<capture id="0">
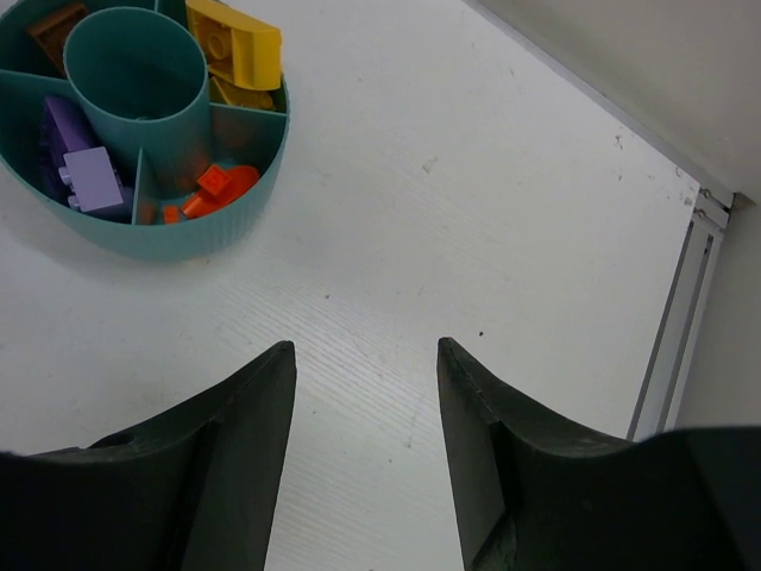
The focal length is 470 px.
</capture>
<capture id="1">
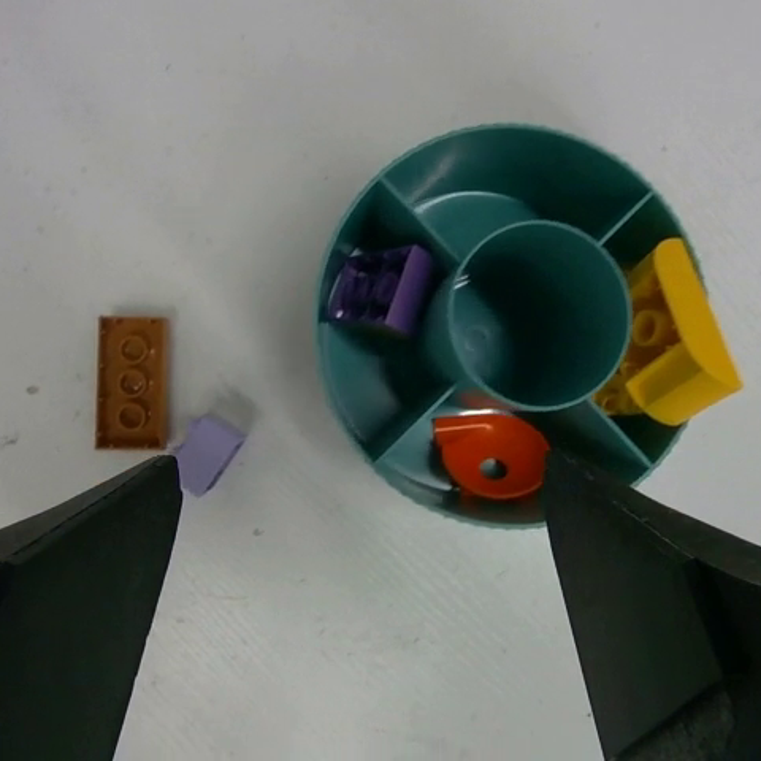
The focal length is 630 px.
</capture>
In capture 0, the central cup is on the left.
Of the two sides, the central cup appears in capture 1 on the right.
